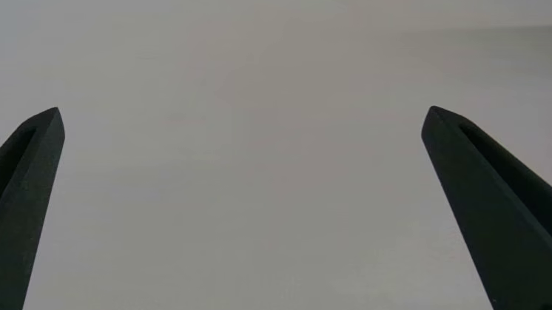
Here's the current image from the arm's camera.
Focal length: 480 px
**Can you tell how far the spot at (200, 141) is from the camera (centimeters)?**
25.5

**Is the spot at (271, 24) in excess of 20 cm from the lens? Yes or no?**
yes

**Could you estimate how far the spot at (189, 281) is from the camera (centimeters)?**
19.8

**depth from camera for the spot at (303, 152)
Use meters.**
0.255

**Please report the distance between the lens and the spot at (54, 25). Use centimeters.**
33.4

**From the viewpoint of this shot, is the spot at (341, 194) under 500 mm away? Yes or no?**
yes

